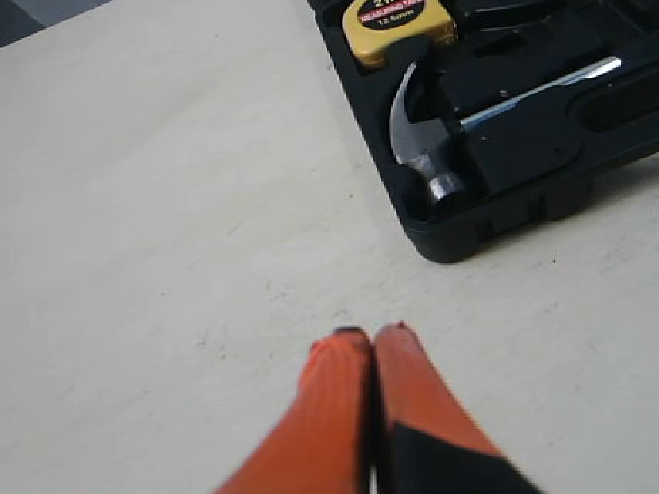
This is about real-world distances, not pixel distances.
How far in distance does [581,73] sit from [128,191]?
26.6 cm

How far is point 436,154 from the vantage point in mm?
312

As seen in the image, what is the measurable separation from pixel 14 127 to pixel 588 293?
427 mm

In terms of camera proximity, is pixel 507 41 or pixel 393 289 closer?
pixel 393 289

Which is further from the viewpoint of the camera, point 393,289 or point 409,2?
point 409,2

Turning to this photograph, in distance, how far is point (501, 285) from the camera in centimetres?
29.6

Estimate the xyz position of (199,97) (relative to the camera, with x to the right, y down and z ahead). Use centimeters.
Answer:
(-8.7, -10.1, 47.1)

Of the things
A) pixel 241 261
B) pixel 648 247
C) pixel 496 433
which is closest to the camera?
pixel 496 433

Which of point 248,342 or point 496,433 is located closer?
point 496,433

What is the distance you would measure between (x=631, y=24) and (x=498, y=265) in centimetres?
15.4

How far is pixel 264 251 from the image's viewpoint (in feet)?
1.167

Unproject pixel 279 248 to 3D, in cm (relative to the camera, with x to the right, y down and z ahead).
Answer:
(-2.5, 0.1, 35.3)

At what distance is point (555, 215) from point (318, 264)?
0.369 ft

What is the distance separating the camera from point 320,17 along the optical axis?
0.423m

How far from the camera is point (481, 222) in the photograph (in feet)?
0.958

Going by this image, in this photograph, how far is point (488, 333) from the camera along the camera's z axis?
0.284 meters

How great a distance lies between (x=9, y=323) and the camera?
1.257ft

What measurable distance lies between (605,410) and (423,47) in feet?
0.682

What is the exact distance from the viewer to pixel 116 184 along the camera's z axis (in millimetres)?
435

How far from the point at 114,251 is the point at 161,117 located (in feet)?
0.378

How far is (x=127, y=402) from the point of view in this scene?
0.323 m

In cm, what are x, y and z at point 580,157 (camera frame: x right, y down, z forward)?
(10.3, -3.7, 28.2)

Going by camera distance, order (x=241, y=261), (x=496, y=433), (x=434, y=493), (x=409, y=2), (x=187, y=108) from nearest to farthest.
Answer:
(x=434, y=493) < (x=496, y=433) < (x=241, y=261) < (x=409, y=2) < (x=187, y=108)
